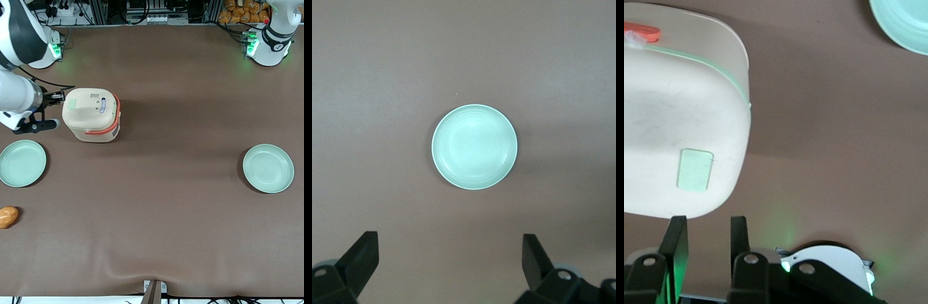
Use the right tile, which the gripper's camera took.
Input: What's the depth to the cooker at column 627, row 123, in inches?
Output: 9.5 in
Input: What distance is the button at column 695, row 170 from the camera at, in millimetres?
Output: 263 mm
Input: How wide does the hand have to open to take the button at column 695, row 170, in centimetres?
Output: 2.6 cm
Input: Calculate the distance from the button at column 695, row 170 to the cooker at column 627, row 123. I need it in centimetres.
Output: 6.5 cm
